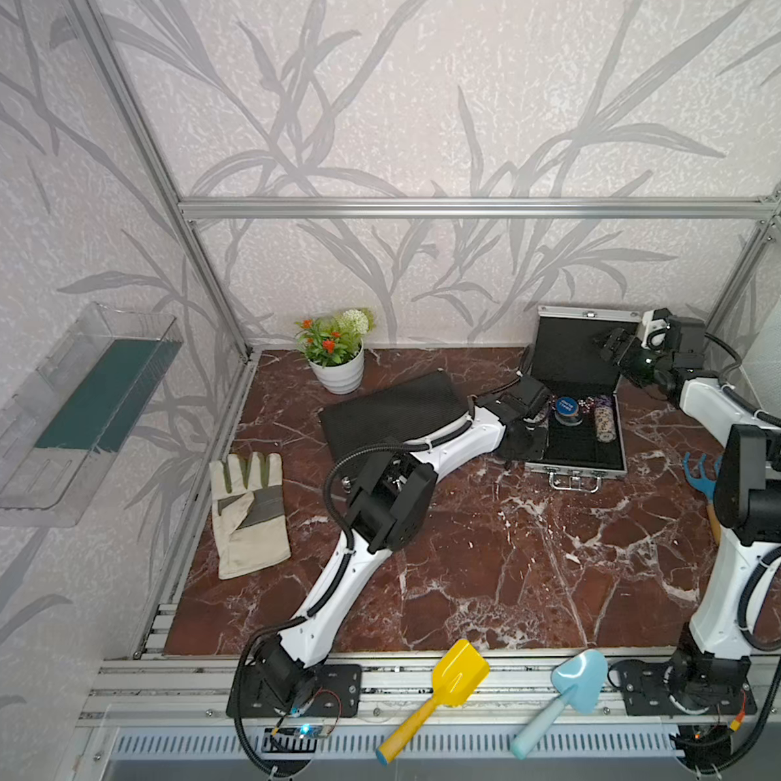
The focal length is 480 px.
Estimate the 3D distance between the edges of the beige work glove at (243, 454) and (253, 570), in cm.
24.6
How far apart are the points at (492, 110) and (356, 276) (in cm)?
45.6
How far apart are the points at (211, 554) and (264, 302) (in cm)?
57.9
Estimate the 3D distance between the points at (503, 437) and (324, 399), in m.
0.535
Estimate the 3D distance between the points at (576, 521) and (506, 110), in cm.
76.7
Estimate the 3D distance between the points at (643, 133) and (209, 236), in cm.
88.6
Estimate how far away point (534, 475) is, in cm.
99.0
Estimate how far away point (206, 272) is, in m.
1.053
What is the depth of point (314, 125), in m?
0.860
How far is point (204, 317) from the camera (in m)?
1.102
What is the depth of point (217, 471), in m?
0.989
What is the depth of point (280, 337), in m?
1.243
